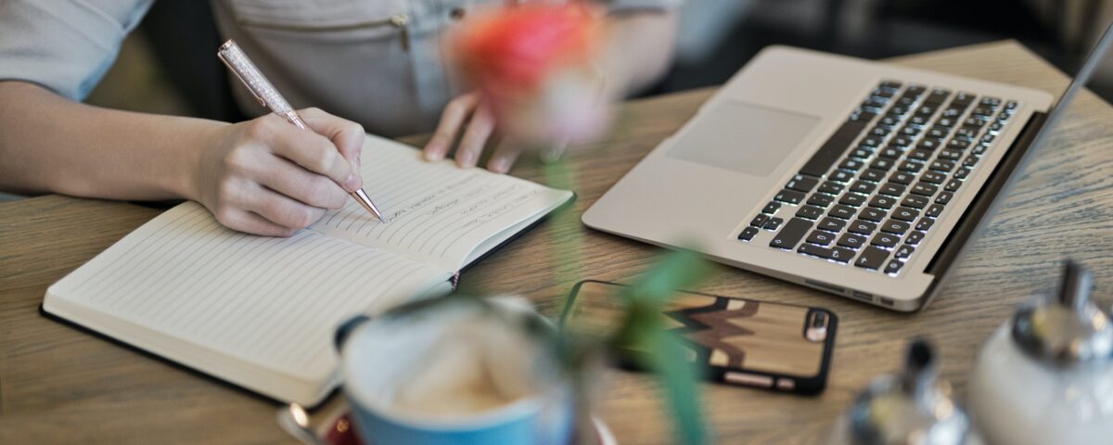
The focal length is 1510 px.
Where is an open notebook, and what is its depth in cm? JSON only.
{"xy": [296, 273], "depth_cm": 80.6}
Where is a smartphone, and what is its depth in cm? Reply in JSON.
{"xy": [727, 336], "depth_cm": 74.8}
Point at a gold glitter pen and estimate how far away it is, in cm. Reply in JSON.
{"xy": [274, 100], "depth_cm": 84.9}
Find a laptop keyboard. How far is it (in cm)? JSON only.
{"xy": [883, 176], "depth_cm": 87.7}
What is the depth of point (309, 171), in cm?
83.4
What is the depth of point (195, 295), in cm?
79.6
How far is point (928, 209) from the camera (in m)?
0.835
